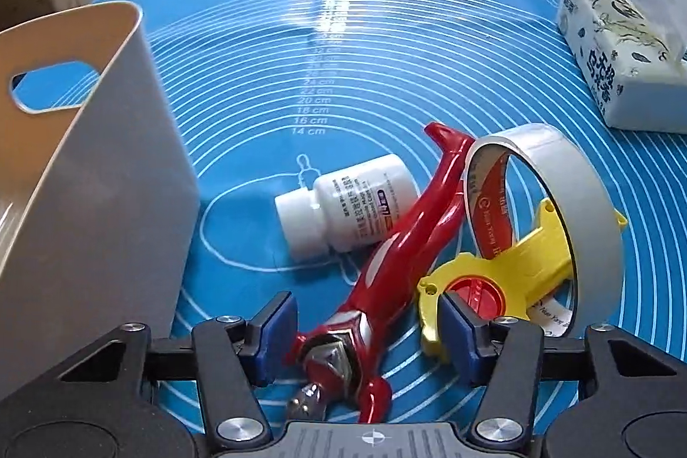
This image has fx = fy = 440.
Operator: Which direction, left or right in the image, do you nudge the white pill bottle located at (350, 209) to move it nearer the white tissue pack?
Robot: Right
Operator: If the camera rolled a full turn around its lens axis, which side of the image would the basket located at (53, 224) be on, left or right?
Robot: Left
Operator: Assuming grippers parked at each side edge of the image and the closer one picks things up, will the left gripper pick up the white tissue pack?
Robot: No
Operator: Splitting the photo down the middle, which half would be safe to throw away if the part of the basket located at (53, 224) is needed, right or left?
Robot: Right
